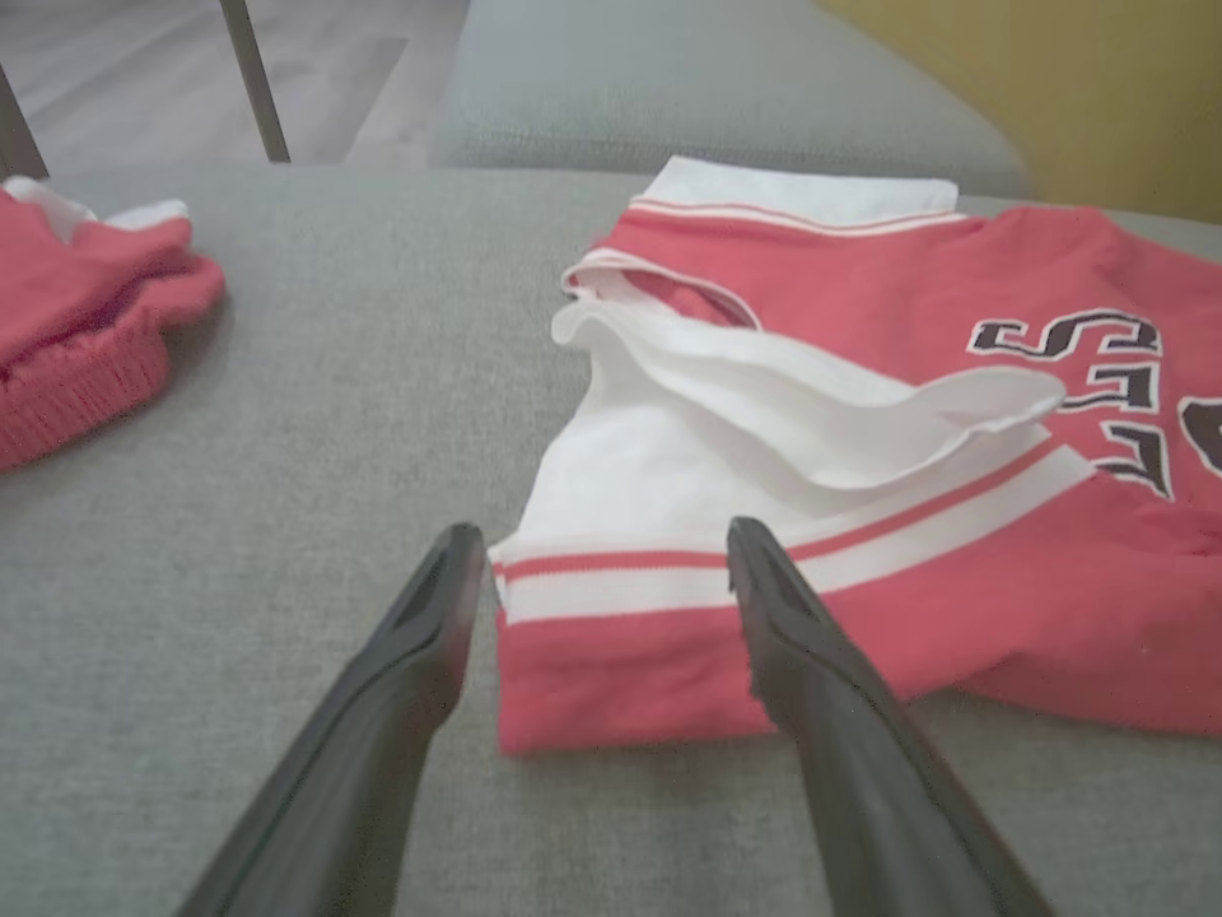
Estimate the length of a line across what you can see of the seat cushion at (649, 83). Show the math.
Actual size ≈ 52.5 cm
Opposite edges: (454, 73), (961, 101)
Apparent size = √((961 - 454)² + (101 - 73)²) = 508 px
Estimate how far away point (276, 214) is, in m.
0.275
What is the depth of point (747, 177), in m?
0.304
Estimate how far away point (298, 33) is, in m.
1.895
